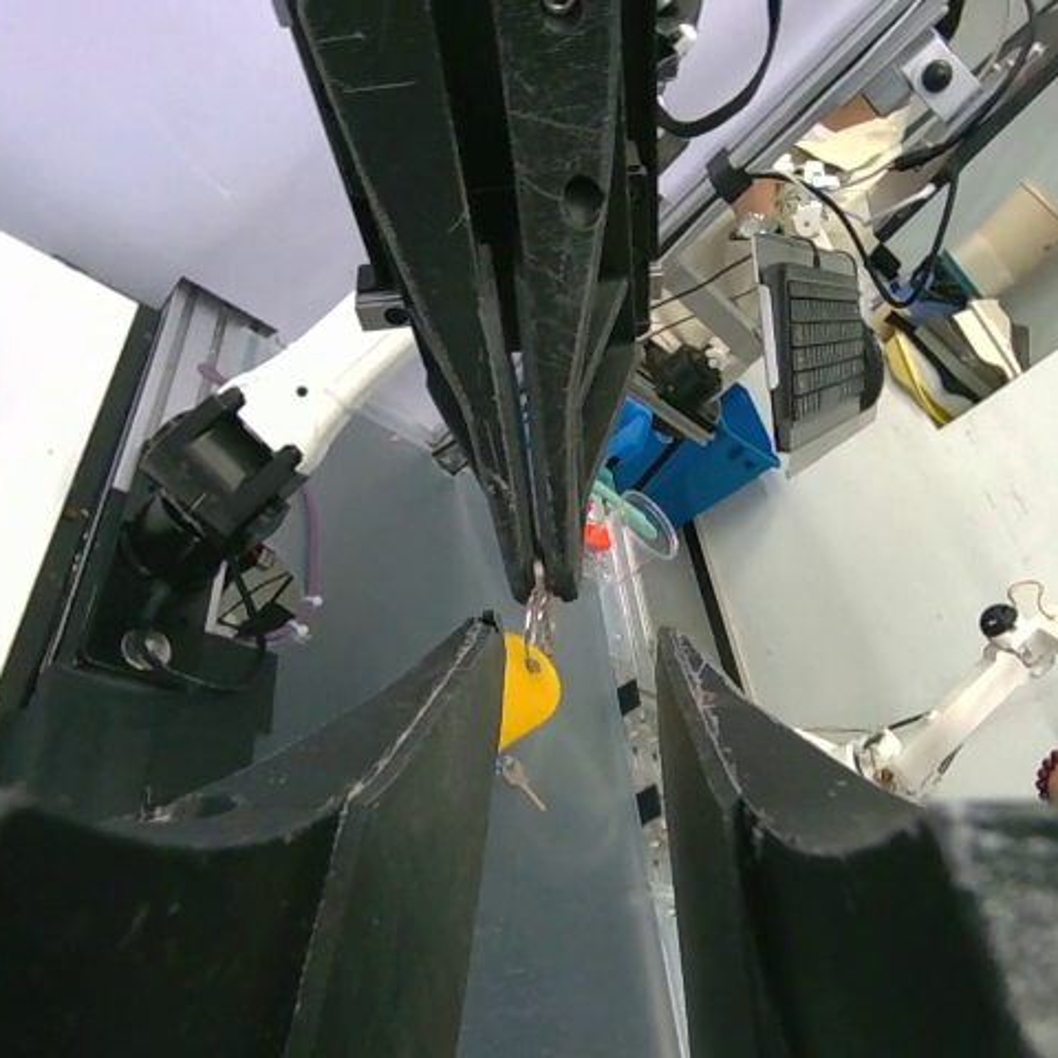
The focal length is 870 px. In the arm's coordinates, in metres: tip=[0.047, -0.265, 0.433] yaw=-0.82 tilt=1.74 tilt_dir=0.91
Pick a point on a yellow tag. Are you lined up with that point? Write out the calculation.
Yellow tag: at (532, 693)
Going straight down, the gripper lands: left of the picture
Error right in the picture ≈ 0.016 m
Error up in the picture ≈ 0.018 m
Picture right, in the arm's axes = (cos(yaw), sin(yaw)) = (cos(-0.82), sin(-0.82)) = (0.682, -0.731)
Picture up, in the arm's axes = (-sin(yaw), cos(yaw)) = (0.731, 0.682)
Move = error right * picture right + error up * picture up = 0.016 * (0.682, -0.731) + 0.018 * (0.731, 0.682) = (0.024, 0.001) m
Target = tip + move = (0.047, -0.265) + (0.024, 0.001) = (0.071, -0.264) m
Distance to move = sqrt(0.024^2 + 0.001^2) = 0.024 m
Lined up (within 0.02 m)? 0.024 >= 0.02, so no
